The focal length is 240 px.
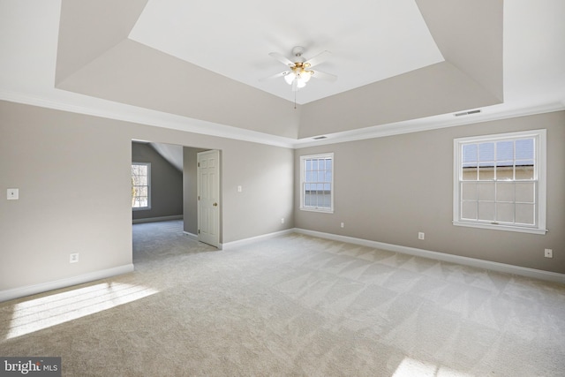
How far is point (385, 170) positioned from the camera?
5129mm

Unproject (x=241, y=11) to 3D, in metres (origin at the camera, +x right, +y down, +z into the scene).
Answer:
(-0.41, -1.75, 2.36)

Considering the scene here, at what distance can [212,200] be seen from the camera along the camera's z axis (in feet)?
17.9

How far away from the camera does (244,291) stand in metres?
3.18

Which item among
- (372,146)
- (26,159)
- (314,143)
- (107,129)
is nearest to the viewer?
(26,159)

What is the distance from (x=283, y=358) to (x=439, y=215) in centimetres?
396

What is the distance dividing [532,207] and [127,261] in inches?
255

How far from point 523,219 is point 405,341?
3.23m

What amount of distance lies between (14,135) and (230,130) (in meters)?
3.05

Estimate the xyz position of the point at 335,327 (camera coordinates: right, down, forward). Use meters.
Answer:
(0.54, 1.40, 2.38)

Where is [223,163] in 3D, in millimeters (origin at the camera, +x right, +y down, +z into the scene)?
(-1280, -539, 5176)

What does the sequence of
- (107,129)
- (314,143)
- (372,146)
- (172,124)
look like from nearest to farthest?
1. (107,129)
2. (172,124)
3. (372,146)
4. (314,143)

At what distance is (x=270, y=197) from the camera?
6.16 meters

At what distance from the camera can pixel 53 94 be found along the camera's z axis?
2.99 metres

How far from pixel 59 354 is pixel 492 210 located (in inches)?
232

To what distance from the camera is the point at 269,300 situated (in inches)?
116

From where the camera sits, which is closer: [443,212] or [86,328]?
[86,328]

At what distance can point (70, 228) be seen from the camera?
3338 millimetres

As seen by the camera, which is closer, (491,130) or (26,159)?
(26,159)

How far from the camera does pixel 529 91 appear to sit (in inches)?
118

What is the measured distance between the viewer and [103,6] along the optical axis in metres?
2.15

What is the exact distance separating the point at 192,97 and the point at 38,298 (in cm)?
331

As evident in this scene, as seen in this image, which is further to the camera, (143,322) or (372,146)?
(372,146)
